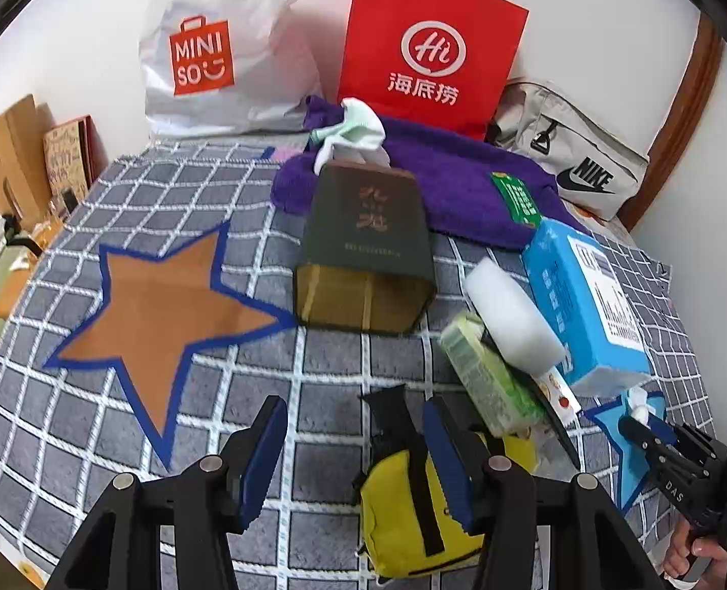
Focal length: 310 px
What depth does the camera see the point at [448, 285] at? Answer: roughly 253 millimeters
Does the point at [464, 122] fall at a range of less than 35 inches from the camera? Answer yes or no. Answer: yes
